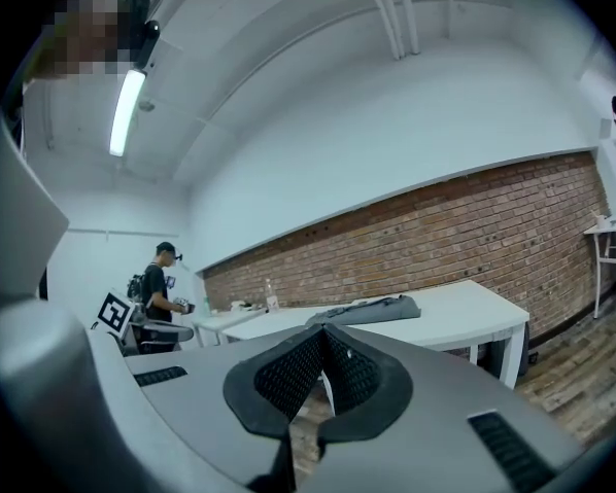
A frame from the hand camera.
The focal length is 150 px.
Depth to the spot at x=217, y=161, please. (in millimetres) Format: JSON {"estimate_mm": 2132}
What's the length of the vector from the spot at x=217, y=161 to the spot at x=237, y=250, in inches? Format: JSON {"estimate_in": 62.0}
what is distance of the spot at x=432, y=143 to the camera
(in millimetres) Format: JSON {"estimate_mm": 727}
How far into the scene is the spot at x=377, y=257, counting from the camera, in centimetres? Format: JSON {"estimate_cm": 104.9}
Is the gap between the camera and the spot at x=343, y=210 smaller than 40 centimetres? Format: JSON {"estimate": false}
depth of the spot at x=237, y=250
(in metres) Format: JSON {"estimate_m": 1.716}
